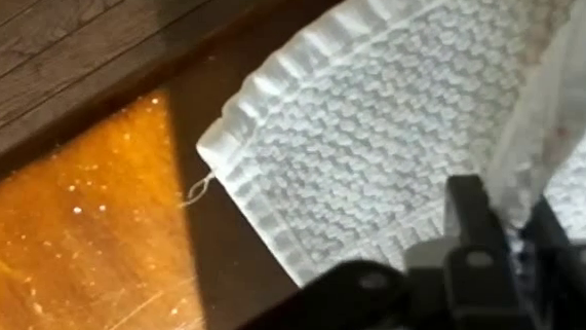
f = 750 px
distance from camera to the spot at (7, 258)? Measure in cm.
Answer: 24.2
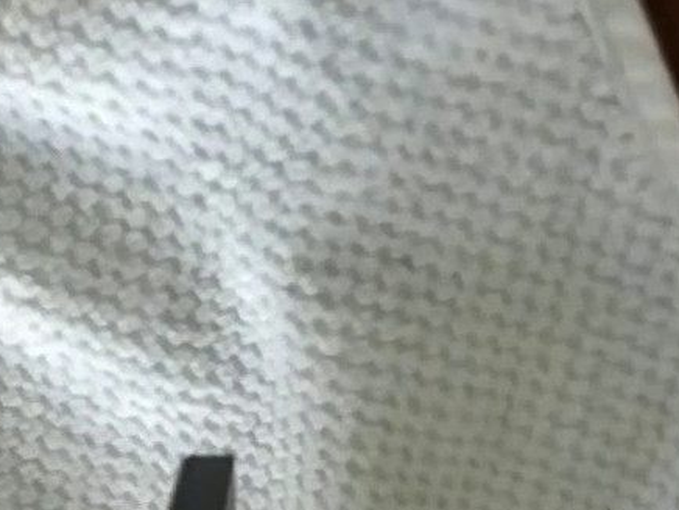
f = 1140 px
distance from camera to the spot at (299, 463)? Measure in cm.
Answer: 20.6
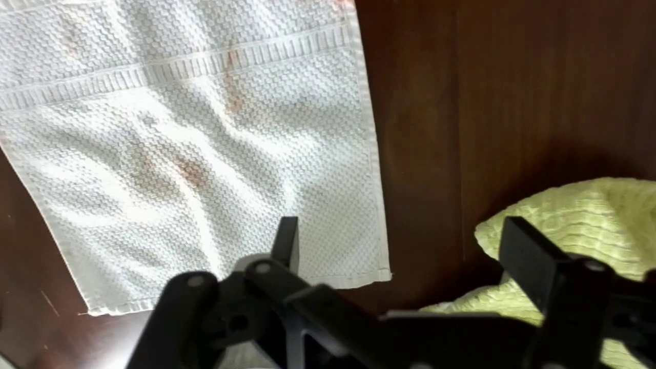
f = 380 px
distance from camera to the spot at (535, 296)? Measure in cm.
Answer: 13.4
